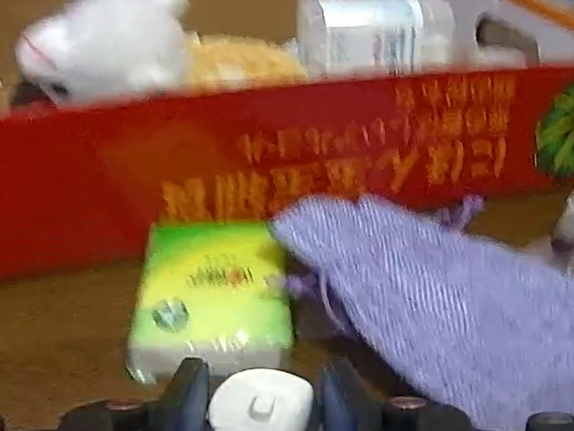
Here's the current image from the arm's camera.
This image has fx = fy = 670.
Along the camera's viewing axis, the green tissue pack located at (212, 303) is 212 millimeters out.
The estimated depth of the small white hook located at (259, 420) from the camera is 133 millimeters.
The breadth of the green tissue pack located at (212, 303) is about 50 millimeters.
